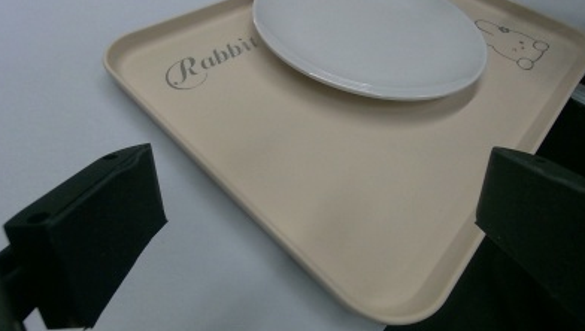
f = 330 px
How far does the surface at (x=149, y=21) lie from the point of view of this shot?
[1] 47 cm [2] 28 cm
Answer: 2
Please report the distance between the lens and the white table cover seen at (x=47, y=81).
[1] 105 cm [2] 23 cm [3] 49 cm
Answer: 2
What's the straight distance from the surface at (x=312, y=45) over to the white table cover seen at (x=47, y=81)?
[1] 30 cm [2] 20 cm
Answer: 2
How far does the camera sit from the surface at (x=123, y=179)?
[1] 58 cm [2] 15 cm [3] 29 cm [4] 7 cm
Answer: 4
Is the surface at (x=236, y=248) or the surface at (x=312, y=45) the nearer one?
[1] the surface at (x=312, y=45) [2] the surface at (x=236, y=248)
Answer: 2
Is the surface at (x=511, y=127) nearer than 10 cm to the camera or not?
[1] No [2] Yes
Answer: 1
